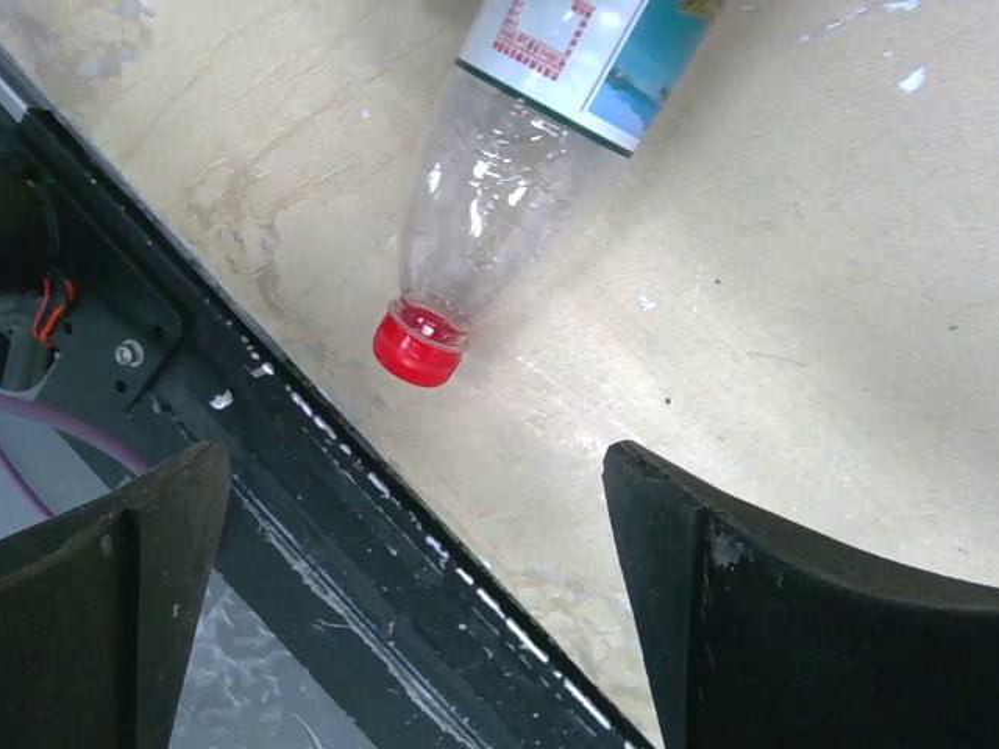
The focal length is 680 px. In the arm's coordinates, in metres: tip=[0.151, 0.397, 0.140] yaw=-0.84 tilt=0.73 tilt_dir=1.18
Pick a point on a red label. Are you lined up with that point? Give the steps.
Red label: pixel (517, 46)
Going straight down, the gripper lands at: (536, 349)
Offset right in the picture ~ 0.005 m (measured in the arm's xy plane; from this camera angle, the point appears left of the landing spot)
Offset up in the picture ~ 0.096 m
Picture right, in the arm's axes = (cos(yaw), sin(yaw)) = (cos(-0.84), sin(-0.84)) = (0.667, -0.745)
Picture up, in the arm's axes = (-sin(yaw), cos(yaw)) = (0.745, 0.667)
Move = offset right * picture right + offset up * picture up = 0.005 * (0.667, -0.745) + 0.096 * (0.745, 0.667) = (0.075, 0.060) m
Target = tip + move = (0.151, 0.397) + (0.075, 0.060) = (0.226, 0.457) m
Distance to move = sqrt(0.075**2 + 0.060**2) = 0.096 m
Lined up (within 0.02 m)? 0.096 >= 0.02, so no
